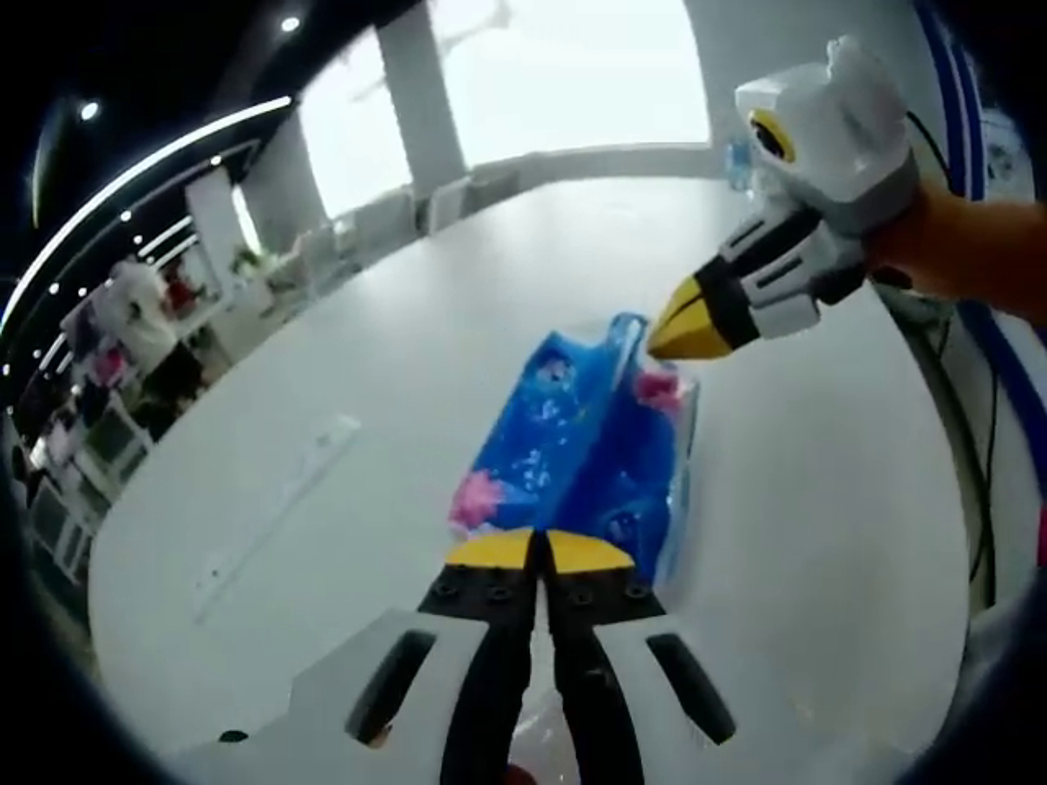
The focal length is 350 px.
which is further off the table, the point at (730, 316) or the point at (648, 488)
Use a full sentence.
The one that's higher is the point at (730, 316).
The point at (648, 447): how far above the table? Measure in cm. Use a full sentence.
The point at (648, 447) is 6.9cm above the table.
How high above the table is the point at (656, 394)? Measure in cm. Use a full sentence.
Measured up from the table, the point at (656, 394) is at 6.9cm.
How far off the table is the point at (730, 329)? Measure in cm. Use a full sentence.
Measured up from the table, the point at (730, 329) is at 11.1cm.
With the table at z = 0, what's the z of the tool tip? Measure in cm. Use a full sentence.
To bring its tips level with the table, the hand must descend 8.4cm.
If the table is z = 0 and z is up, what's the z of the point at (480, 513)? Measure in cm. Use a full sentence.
The point at (480, 513) is 7.6cm above the table.
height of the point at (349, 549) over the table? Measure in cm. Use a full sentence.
Measured up from the table, the point at (349, 549) is at 0.0cm.
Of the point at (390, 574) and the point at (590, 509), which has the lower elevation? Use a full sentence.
Of the point at (390, 574) and the point at (590, 509), the point at (390, 574) is lower.
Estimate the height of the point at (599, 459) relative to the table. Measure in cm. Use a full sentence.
Relative to the table, the height of the point at (599, 459) is 8.1cm.
